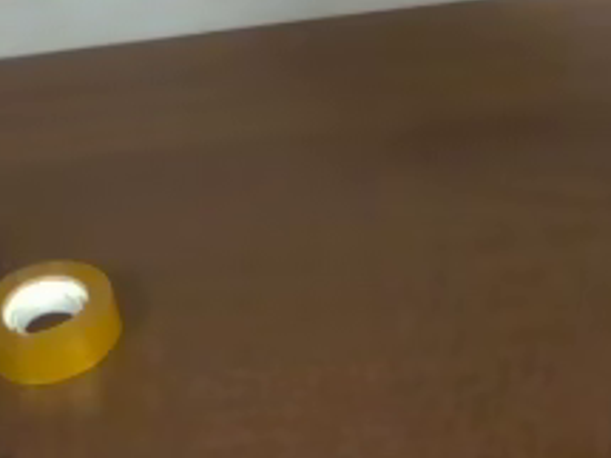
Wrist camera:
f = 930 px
Estimate depth: the point at (208, 52). -> About 59.5 centimetres
Roughly how far is the point at (450, 149) from the point at (52, 214) in the actual scene? -> About 20.2 centimetres
Give me the depth of the point at (387, 371). -> About 35.1 centimetres
The point at (163, 18) or the point at (52, 214), farther from camera? -> The point at (163, 18)
The point at (490, 413) is how far from the camera? -> About 33.1 centimetres
How far do you reckon the point at (163, 18) is from the point at (208, 52)? -> About 4.8 centimetres
Range to the point at (450, 149)? -> About 46.8 centimetres
